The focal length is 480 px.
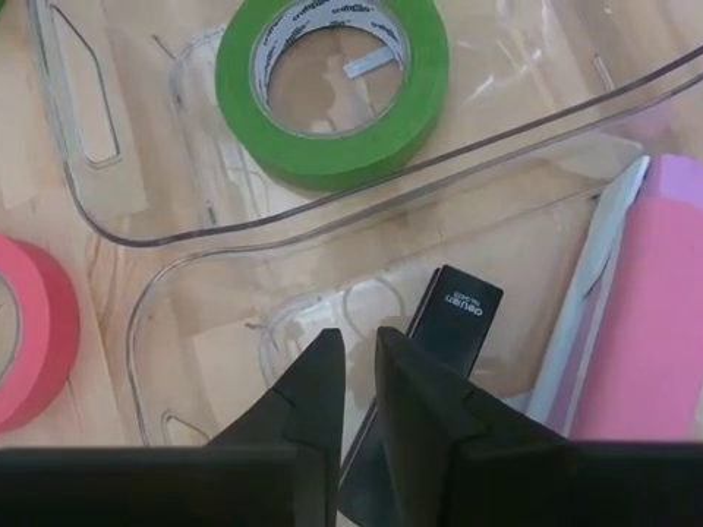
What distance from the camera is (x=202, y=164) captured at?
0.27 metres

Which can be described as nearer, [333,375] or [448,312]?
[333,375]

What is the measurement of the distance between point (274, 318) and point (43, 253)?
0.14 m

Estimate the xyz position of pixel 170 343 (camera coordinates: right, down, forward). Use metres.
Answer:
(-0.101, 0.045, 0.258)

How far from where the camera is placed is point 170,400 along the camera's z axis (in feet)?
0.83

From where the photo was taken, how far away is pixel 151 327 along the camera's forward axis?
261 millimetres

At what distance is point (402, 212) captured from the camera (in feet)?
0.85

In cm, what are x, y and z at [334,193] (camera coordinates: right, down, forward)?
(-1.0, -3.8, 26.1)

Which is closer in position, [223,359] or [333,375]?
[333,375]

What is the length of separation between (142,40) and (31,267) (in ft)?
0.52

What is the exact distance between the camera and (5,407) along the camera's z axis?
0.23 metres

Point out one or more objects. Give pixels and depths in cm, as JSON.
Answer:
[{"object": "black stapler", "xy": [440, 335], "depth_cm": 20.4}, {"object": "pink stapler", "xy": [649, 293], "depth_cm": 17.7}]

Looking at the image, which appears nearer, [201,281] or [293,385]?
[293,385]

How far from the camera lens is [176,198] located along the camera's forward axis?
273mm

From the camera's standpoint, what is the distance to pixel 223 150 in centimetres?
27.4

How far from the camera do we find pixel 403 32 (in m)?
0.24

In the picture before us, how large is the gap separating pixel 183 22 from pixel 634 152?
0.884 ft

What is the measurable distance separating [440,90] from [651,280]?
0.13 metres
